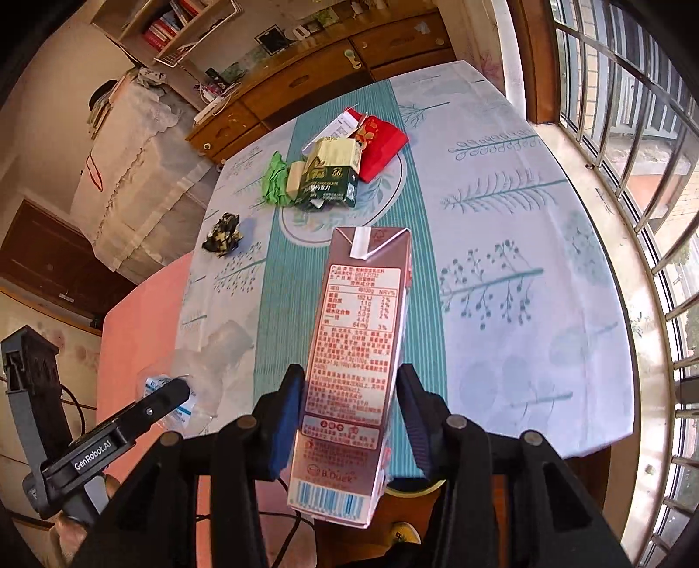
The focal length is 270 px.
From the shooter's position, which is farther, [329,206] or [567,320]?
[329,206]

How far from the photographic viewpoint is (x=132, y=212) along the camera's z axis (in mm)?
1118

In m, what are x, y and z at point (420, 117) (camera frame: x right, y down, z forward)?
(0.109, -0.283, 0.331)

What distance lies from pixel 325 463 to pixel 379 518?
3.129ft

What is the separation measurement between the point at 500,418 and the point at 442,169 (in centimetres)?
27.8

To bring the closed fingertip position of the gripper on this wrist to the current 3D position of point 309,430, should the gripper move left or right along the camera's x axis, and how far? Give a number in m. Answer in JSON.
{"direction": "left", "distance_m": 0.018}

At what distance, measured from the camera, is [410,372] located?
0.102 metres

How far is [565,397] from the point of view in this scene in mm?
158

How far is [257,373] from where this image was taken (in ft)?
1.018

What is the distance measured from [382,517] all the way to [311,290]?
35.24 inches

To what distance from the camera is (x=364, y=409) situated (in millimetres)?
97

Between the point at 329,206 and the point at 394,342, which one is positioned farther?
the point at 329,206

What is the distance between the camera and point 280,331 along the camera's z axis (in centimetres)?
31.3

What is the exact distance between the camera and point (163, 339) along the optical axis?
70.9 cm

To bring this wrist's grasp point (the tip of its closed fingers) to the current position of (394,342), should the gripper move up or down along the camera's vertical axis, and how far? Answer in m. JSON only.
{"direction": "up", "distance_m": 0.020}

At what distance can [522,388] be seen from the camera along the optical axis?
18.0 centimetres

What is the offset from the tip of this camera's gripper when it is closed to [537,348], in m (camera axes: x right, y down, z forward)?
(0.158, 0.004, 0.055)

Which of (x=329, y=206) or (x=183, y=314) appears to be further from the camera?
(x=183, y=314)

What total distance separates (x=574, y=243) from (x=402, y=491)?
63.6cm

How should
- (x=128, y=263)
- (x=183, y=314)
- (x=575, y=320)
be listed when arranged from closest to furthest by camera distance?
(x=575, y=320), (x=183, y=314), (x=128, y=263)

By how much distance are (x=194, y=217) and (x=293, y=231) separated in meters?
1.239

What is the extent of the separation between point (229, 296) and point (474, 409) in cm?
36.3

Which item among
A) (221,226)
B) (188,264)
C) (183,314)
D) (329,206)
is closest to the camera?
(329,206)

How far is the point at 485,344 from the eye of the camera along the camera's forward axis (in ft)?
0.681

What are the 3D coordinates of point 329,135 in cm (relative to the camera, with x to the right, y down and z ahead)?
(-3.0, -24.3, 33.9)

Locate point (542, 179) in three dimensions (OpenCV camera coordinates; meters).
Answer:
(0.217, -0.137, 0.220)

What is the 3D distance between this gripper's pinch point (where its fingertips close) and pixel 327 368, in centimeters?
2.7
